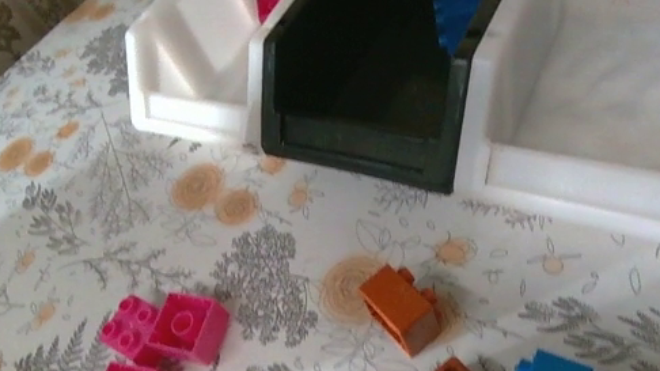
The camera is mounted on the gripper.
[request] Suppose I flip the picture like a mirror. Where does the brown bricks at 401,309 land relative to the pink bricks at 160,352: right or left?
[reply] Left
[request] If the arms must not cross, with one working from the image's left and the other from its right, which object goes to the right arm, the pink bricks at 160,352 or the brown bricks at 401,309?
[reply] The brown bricks
